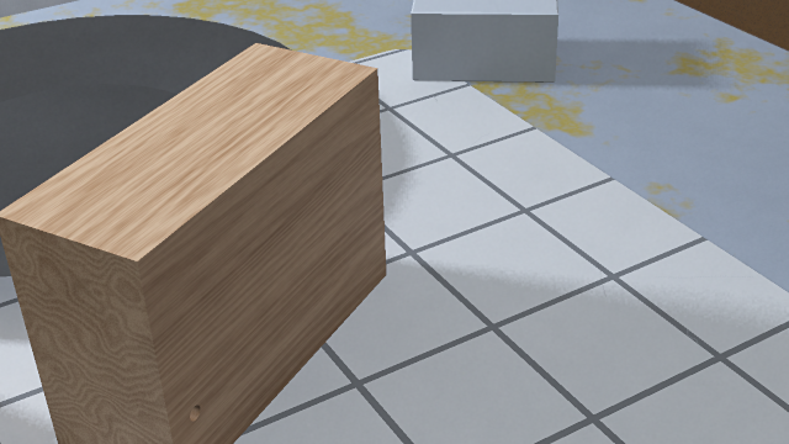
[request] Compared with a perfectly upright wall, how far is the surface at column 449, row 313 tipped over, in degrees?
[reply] ~90 deg
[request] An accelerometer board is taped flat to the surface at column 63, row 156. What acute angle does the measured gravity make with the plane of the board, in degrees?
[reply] ~90 deg
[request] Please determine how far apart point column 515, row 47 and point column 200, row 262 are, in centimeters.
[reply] ~27.8 cm
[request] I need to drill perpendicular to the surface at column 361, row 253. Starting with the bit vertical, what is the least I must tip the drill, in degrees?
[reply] ~90 deg
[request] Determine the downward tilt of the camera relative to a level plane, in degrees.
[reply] ~33 deg
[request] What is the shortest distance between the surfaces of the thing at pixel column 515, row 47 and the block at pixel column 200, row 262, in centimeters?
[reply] ~15.3 cm
